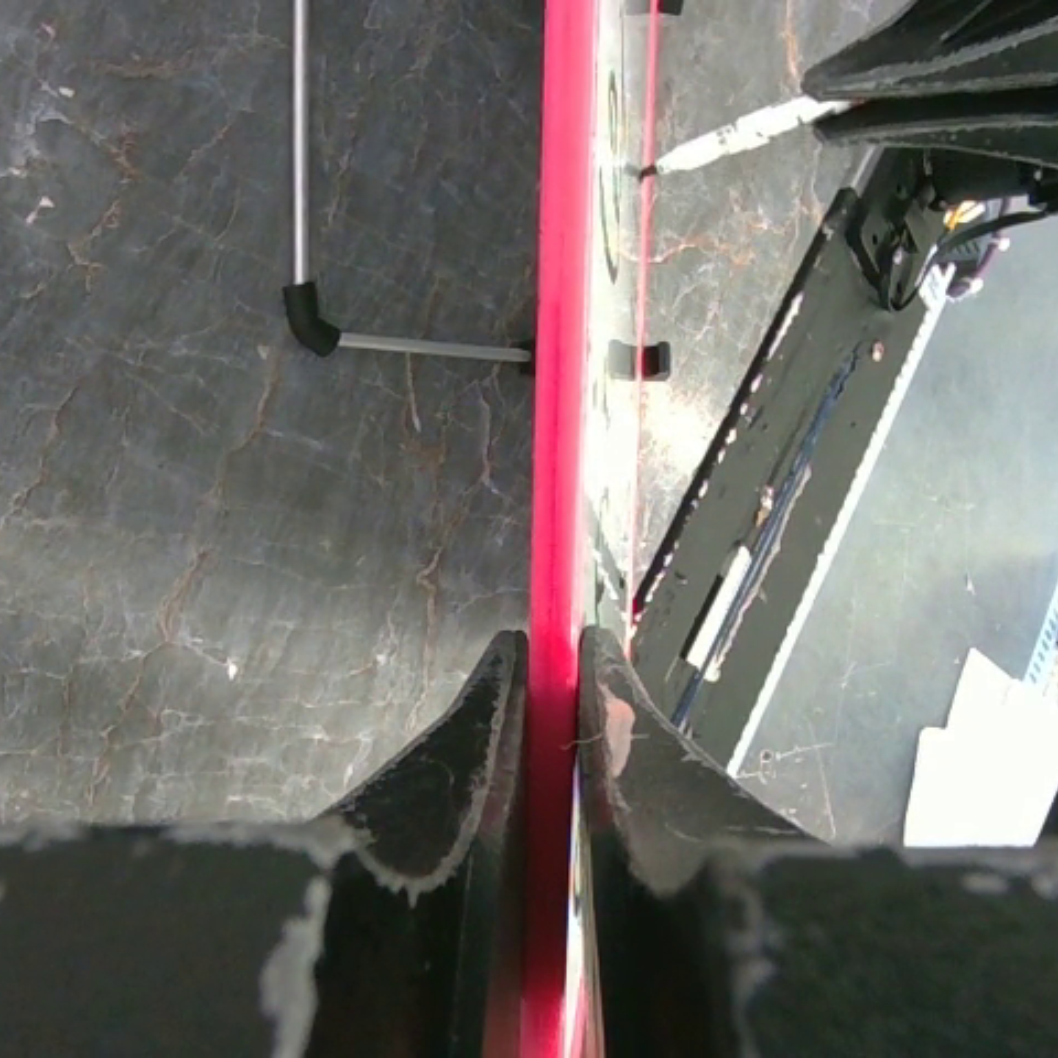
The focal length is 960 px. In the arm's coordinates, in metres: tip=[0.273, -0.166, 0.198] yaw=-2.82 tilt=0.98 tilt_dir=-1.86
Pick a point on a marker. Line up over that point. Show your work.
Marker: pixel (779, 120)
Spot straight below the gripper: (149, 533)
Error right in the picture ≈ 0.163 m
Error up in the picture ≈ 0.127 m
Picture right, in the arm's axes = (cos(yaw), sin(yaw)) = (cos(-2.82), sin(-2.82)) = (-0.949, -0.316)
Picture up, in the arm's axes = (-sin(yaw), cos(yaw)) = (0.316, -0.949)
Move = error right × picture right + error up × picture up = 0.163 × (-0.949, -0.316) + 0.127 × (0.316, -0.949) = (-0.115, -0.172) m
Goal = tip + move = (0.273, -0.166) + (-0.115, -0.172) = (0.158, -0.338) m
Length of the move = √((-0.115)² + (-0.172)²) = 0.207 m
Lined up before the move (within 0.02 m)? 0.207 ≥ 0.02, so no
